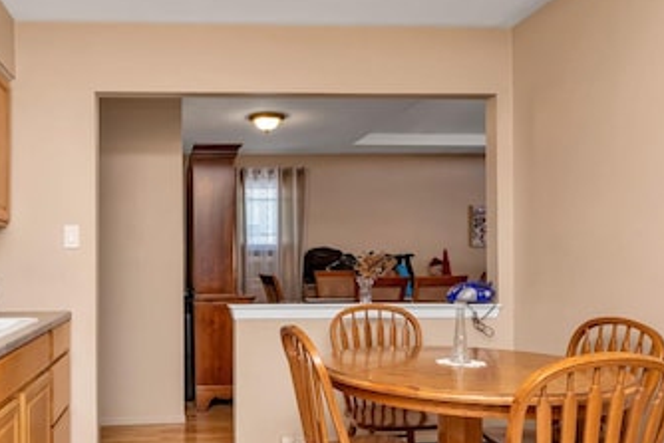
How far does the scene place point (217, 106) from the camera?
4.73 meters

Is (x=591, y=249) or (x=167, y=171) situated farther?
(x=167, y=171)

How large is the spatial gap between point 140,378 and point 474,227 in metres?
4.89

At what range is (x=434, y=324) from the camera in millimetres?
3404

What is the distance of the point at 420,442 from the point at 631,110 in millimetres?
1954

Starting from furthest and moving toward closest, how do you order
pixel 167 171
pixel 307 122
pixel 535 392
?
pixel 307 122
pixel 167 171
pixel 535 392

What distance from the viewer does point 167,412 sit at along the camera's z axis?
12.6 ft

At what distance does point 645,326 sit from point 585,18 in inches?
57.1

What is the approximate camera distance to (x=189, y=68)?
3099 millimetres

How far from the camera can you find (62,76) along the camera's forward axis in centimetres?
293

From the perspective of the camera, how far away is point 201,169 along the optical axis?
4952 mm

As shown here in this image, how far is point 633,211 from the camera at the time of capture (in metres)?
2.69

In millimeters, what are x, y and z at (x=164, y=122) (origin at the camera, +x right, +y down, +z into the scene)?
(-1134, -662, 3863)

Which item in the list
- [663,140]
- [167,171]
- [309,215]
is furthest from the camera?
[309,215]

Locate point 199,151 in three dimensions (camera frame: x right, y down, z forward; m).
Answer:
(-1.15, -0.59, 4.97)

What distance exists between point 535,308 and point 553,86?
1.11 meters

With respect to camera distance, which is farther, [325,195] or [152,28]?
[325,195]

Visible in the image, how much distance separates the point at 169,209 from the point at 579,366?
293 centimetres

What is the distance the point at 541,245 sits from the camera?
3.26 metres

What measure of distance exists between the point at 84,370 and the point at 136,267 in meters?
1.12

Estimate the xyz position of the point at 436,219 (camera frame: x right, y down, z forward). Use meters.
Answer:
(1.18, 0.01, 7.50)

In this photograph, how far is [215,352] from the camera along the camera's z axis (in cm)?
452

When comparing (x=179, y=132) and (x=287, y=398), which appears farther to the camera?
(x=179, y=132)
